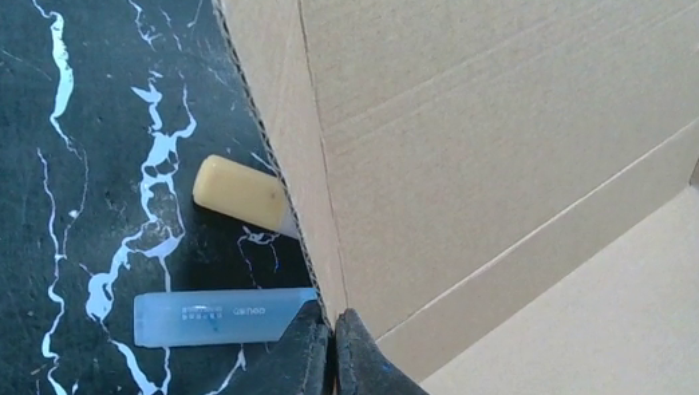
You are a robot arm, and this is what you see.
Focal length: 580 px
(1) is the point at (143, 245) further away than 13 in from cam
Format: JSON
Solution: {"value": false}
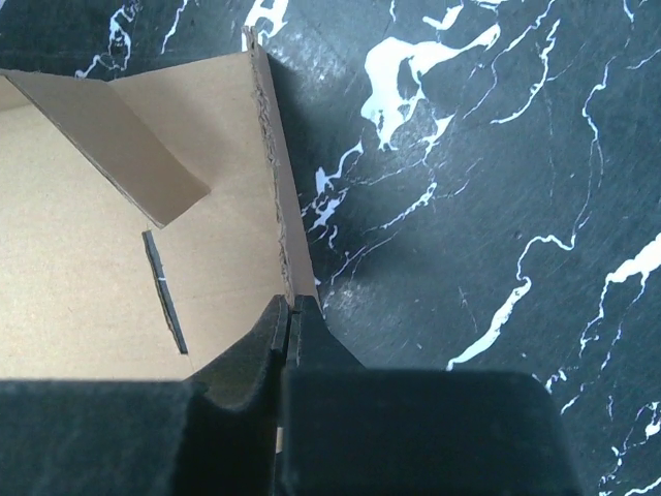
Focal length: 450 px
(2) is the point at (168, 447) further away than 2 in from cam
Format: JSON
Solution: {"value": false}
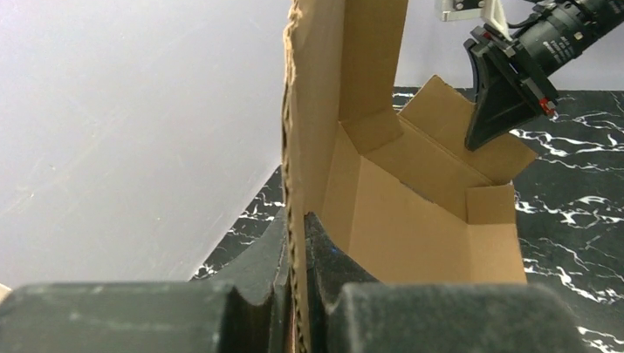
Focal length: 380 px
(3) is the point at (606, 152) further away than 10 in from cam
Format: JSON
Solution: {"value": true}
